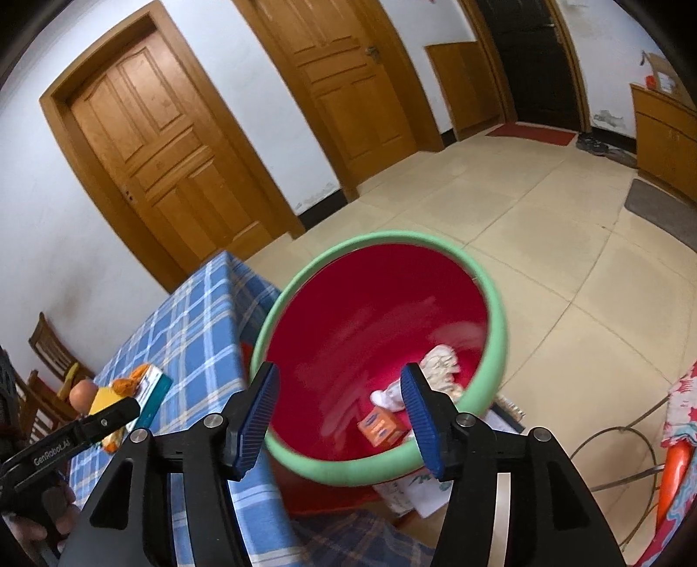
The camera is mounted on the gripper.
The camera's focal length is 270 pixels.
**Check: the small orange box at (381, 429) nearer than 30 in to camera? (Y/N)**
Y.

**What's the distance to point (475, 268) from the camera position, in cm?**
I'd estimate 20 cm.

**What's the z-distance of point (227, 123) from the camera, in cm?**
The camera is 117 cm from point (227, 123).

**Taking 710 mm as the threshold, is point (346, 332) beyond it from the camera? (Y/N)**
N.

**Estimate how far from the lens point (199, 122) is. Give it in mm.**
Somewhere near 1244 mm.

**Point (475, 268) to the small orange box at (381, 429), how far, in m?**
About 0.26 m apart.

